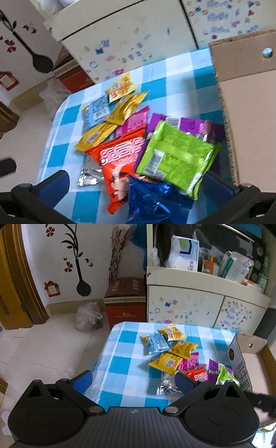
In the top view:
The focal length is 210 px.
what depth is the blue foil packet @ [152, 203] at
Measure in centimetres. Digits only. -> 20.2
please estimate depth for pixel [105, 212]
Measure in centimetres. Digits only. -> 28.5
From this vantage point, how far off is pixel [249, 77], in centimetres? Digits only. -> 30.5
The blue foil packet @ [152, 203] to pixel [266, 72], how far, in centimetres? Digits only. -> 27.5
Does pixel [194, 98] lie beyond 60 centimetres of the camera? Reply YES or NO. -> NO
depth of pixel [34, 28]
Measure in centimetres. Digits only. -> 87.8
